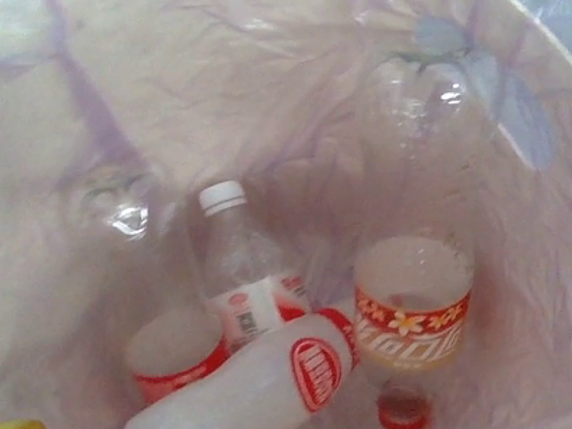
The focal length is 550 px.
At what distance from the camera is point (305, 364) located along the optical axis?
0.969ft

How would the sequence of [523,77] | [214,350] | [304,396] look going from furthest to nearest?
1. [214,350]
2. [304,396]
3. [523,77]

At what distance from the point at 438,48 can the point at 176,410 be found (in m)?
0.208

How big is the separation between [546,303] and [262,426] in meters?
0.152

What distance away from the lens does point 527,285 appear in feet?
0.775

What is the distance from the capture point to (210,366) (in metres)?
0.320

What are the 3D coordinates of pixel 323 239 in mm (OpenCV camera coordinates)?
(30, 20, 438)

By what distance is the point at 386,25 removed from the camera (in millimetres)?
254

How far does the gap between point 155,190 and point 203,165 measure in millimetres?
35

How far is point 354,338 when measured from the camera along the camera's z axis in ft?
1.009

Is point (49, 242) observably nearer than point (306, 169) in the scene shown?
Yes

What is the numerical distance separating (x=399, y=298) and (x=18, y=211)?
0.192 m

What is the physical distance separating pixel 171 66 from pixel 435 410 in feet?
0.787

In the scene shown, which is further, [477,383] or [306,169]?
[306,169]

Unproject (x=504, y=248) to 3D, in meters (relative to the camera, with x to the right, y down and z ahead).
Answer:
(0.104, 0.016, 0.256)

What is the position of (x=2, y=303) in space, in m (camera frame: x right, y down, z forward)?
(-0.131, 0.042, 0.258)

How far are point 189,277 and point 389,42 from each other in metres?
0.206

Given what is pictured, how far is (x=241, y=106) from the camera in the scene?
33.5cm

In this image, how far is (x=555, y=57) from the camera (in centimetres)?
19.7

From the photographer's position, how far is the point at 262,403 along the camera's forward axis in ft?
0.918

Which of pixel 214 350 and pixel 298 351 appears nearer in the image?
pixel 298 351

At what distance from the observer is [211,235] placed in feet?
1.256

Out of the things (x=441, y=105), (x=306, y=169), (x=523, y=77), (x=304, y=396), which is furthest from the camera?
(x=306, y=169)
